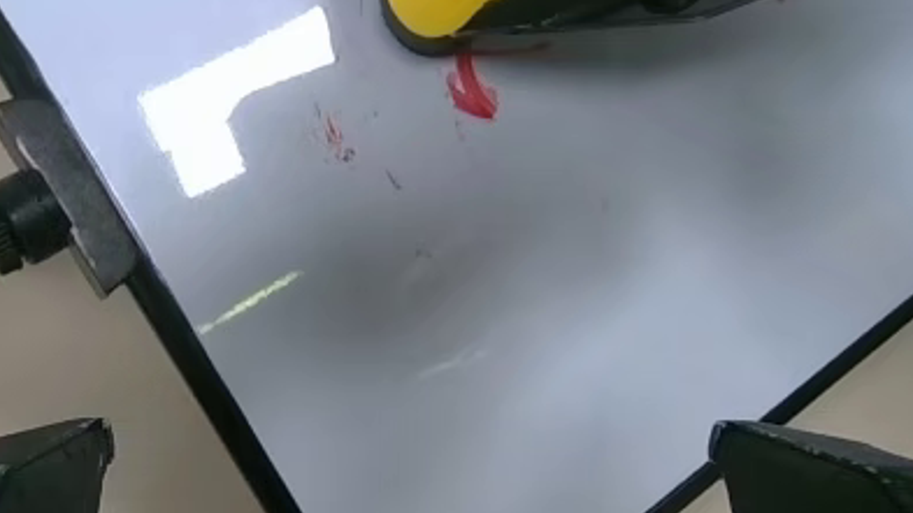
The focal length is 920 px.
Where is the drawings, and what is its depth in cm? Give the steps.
Pixel: (472, 89)
Edges: (454, 66), (488, 119)
Apparent size = √((488 - 454)² + (119 - 66)²) = 63 px
Physical size ≈ 1.1 cm
Depth = focal length · physical size / apparent size = 920 · 1.1 / 63 = 16.1 cm
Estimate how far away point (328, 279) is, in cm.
14.7
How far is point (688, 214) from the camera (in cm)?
16.9
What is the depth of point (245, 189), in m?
0.143
